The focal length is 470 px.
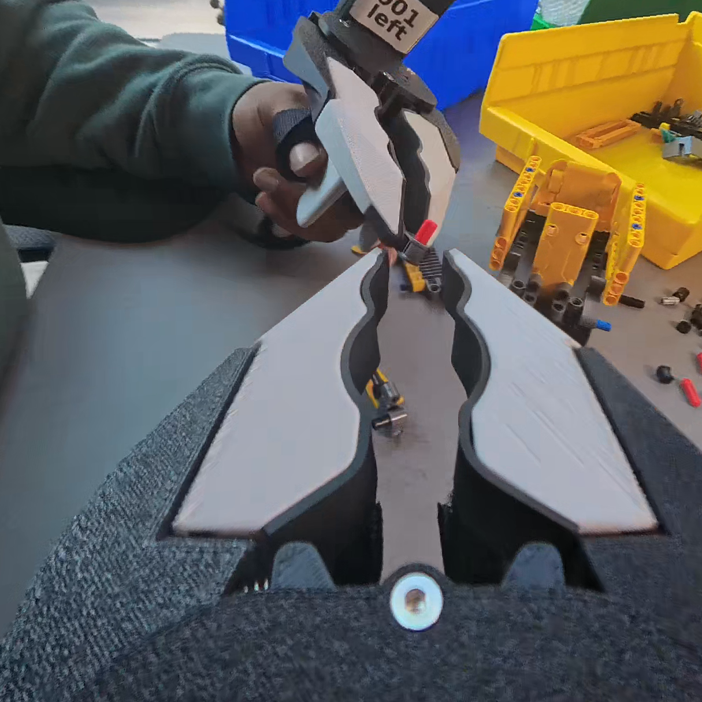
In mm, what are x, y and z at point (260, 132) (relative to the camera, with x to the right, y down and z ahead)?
(-47, -120, 252)

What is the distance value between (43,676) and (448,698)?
0.139 feet

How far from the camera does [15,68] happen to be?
0.296 m

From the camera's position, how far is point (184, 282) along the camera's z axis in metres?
0.302

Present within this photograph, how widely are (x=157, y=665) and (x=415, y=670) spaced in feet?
0.085

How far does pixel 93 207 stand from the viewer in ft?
1.071

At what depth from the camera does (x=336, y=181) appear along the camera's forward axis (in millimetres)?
183

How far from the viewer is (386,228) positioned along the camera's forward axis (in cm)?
15.6

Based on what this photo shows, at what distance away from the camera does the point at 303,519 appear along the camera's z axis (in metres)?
0.070

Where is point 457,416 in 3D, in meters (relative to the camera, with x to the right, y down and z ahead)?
(0.055, 0.031, 0.232)

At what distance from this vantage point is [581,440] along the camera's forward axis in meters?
0.072

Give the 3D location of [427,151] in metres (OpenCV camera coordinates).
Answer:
(0.034, -0.088, 0.191)

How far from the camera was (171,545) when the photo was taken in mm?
68

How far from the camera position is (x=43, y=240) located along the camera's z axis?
336 mm
